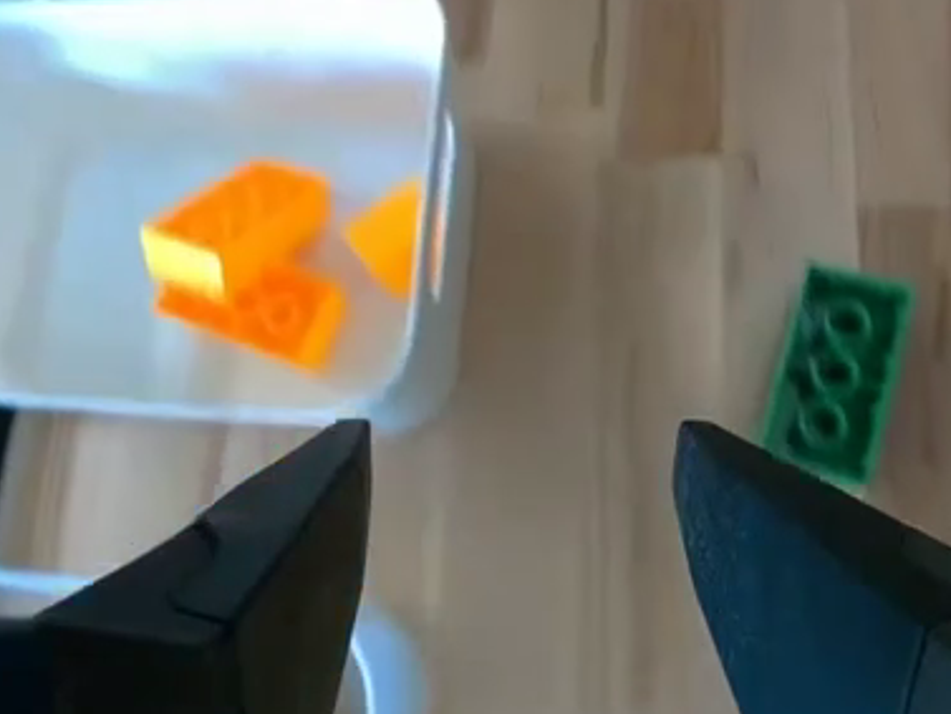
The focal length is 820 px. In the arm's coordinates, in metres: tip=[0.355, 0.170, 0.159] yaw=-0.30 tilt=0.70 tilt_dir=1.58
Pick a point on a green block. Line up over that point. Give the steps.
Green block: at (836, 384)
Going straight down, the gripper lands at: (627, 537)
Gap right in the picture ~ 0.067 m
Gap up in the picture ~ 0.043 m
Picture right, in the arm's axes = (cos(yaw), sin(yaw)) = (cos(-0.30), sin(-0.30)) = (0.955, -0.296)
Picture up, in the arm's axes = (-sin(yaw), cos(yaw)) = (0.296, 0.955)
Move = gap right * picture right + gap up * picture up = 0.067 * (0.955, -0.296) + 0.043 * (0.296, 0.955) = (0.077, 0.021) m
Target = tip + move = (0.355, 0.170) + (0.077, 0.021) = (0.432, 0.191) m
Length of the move = sqrt(0.077**2 + 0.021**2) = 0.080 m
Lined up to begin with (within 0.02 m)? 0.080 >= 0.02, so no
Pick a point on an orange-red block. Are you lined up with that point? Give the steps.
Orange-red block: at (382, 235)
Going straight down, the gripper lands at: (627, 537)
Gap right in the picture ~ -0.073 m
Gap up in the picture ~ 0.098 m
Picture right, in the arm's axes = (cos(yaw), sin(yaw)) = (cos(-0.30), sin(-0.30)) = (0.955, -0.296)
Picture up, in the arm's axes = (-sin(yaw), cos(yaw)) = (0.296, 0.955)
Move = gap right * picture right + gap up * picture up = -0.073 * (0.955, -0.296) + 0.098 * (0.296, 0.955) = (-0.041, 0.115) m
Target = tip + move = (0.355, 0.170) + (-0.041, 0.115) = (0.314, 0.285) m
Length of the move = sqrt((-0.041)**2 + 0.115**2) = 0.122 m
Lined up (within 0.02 m)? 0.122 >= 0.02, so no
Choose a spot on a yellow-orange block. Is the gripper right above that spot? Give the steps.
Yellow-orange block: at (240, 225)
Going straight down, the gripper lands at: (627, 537)
Gap right in the picture ~ -0.119 m
Gap up in the picture ~ 0.101 m
Picture right, in the arm's axes = (cos(yaw), sin(yaw)) = (cos(-0.30), sin(-0.30)) = (0.955, -0.296)
Picture up, in the arm's axes = (-sin(yaw), cos(yaw)) = (0.296, 0.955)
Move = gap right * picture right + gap up * picture up = -0.119 * (0.955, -0.296) + 0.101 * (0.296, 0.955) = (-0.084, 0.132) m
Target = tip + move = (0.355, 0.170) + (-0.084, 0.132) = (0.271, 0.302) m
Length of the move = sqrt((-0.084)**2 + 0.132**2) = 0.156 m
Lined up (within 0.02 m)? 0.156 >= 0.02, so no
